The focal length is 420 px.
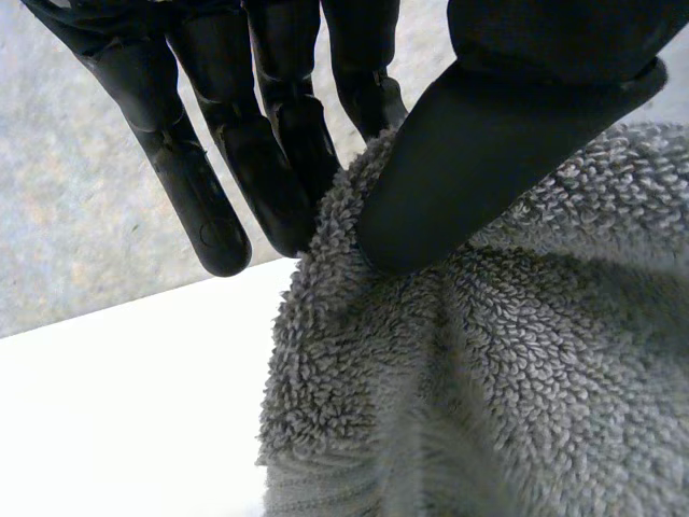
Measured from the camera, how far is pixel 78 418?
1.286 feet

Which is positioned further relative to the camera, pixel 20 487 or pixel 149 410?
pixel 149 410

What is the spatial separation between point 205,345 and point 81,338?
173mm

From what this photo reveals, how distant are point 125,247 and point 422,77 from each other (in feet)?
1.727

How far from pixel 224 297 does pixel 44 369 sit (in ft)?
0.704

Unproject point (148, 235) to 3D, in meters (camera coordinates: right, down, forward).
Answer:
(-0.274, -0.037, 0.585)

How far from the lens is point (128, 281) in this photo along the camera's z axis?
589 millimetres

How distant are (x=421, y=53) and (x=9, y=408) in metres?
0.715

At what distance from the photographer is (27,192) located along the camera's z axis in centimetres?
51.8

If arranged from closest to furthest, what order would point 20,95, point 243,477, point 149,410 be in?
point 243,477, point 149,410, point 20,95

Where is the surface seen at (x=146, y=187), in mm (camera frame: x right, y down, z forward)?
(-269, -100, 570)

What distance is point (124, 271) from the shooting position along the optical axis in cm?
58.4

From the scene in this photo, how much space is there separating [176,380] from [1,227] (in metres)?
0.312

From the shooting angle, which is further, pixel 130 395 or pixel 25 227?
pixel 25 227

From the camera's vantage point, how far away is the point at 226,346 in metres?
0.472

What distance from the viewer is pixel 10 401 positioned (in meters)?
0.425

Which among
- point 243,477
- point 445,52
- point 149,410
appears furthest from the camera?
point 445,52

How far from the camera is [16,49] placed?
1.580 feet

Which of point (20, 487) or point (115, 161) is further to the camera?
point (115, 161)

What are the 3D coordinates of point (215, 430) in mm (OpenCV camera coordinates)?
(-113, 147, 366)

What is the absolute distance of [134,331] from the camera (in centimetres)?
52.3

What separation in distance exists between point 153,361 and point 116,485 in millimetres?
153

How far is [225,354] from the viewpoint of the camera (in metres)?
0.457
